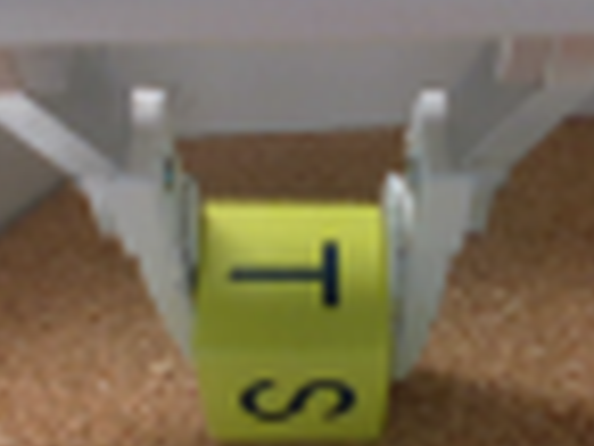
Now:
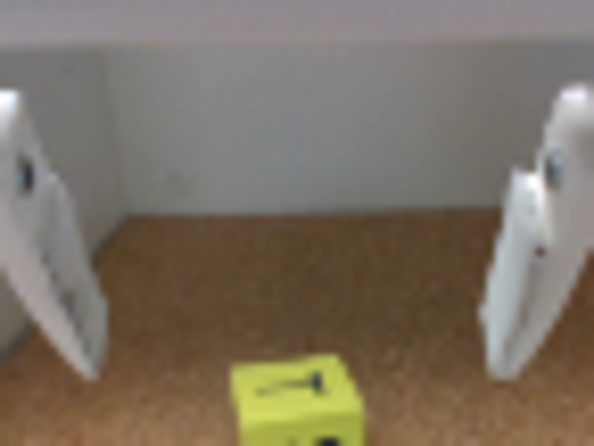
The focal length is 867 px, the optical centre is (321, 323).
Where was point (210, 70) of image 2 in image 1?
out of view
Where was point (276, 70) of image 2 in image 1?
out of view
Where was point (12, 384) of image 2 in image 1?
out of view
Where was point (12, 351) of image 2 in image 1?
out of view
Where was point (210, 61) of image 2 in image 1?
out of view
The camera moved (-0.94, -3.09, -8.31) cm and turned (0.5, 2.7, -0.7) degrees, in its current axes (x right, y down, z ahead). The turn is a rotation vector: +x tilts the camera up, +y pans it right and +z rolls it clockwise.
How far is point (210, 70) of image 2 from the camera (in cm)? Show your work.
Same point in image 1: out of view, so can't triangulate
Depth by eye ~ 51.1 cm
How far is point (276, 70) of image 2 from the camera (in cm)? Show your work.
Same point in image 1: out of view, so can't triangulate
Depth by eye ~ 50.9 cm
